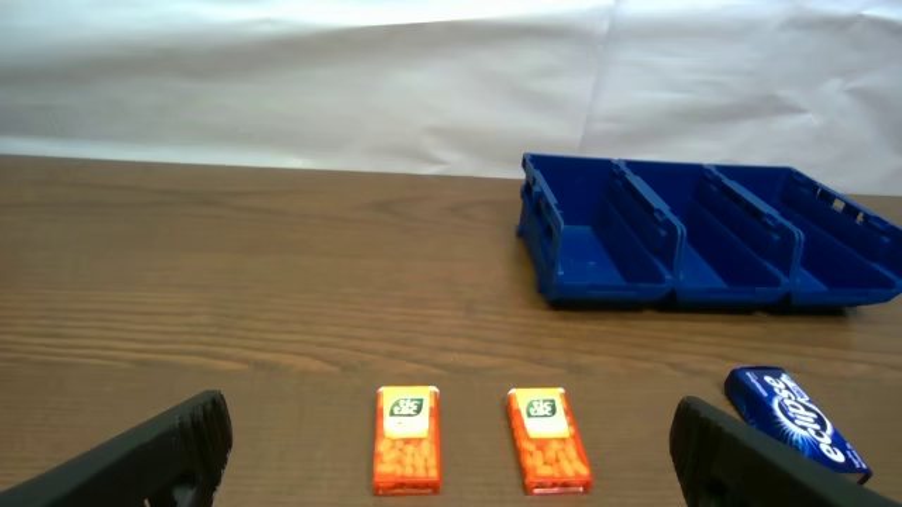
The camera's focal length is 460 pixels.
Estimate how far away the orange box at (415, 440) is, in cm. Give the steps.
Actual size ≈ 3.6 cm
Edge pixels: (375, 440), (439, 440)
Size in pixels = 439 - 375 = 64 px
Depth = focal length * actual size / size in pixels = 460 * 3.6 / 64 = 25.9 cm
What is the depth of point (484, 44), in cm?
50.6
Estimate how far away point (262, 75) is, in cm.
51.7
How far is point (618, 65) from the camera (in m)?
0.522
